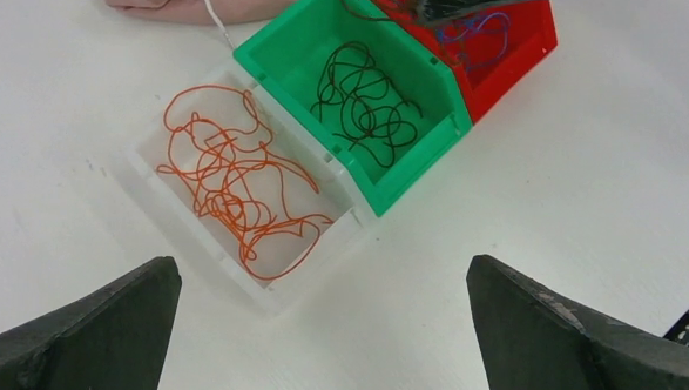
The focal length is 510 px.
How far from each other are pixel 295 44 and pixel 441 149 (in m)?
0.166

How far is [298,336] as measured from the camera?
434 mm

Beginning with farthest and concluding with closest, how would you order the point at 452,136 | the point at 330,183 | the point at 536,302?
1. the point at 452,136
2. the point at 330,183
3. the point at 536,302

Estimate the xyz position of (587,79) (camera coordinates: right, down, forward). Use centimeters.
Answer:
(23.9, -11.4, 50.6)

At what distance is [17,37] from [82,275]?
26.7 cm

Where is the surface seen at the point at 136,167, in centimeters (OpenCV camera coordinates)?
(-16.5, -2.2, 39.6)

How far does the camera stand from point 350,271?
450mm

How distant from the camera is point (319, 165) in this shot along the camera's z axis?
0.405m

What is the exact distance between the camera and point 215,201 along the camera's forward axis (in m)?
0.458

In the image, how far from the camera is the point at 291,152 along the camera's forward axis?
47.1 cm

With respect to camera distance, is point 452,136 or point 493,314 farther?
point 452,136

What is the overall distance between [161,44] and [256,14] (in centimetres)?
10.2

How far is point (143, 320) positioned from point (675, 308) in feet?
1.555

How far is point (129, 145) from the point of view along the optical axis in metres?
0.401

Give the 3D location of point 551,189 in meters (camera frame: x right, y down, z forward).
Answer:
(0.190, -0.005, 0.474)

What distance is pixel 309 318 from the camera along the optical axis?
1.438 ft

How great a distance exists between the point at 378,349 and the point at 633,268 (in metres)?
0.238

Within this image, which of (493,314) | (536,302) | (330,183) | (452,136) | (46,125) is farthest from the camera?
(46,125)

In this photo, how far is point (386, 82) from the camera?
19.63 inches

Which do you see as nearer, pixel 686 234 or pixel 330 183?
pixel 330 183

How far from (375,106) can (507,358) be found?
395 mm

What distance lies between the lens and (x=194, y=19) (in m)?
0.508

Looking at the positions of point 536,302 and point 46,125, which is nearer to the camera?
point 536,302
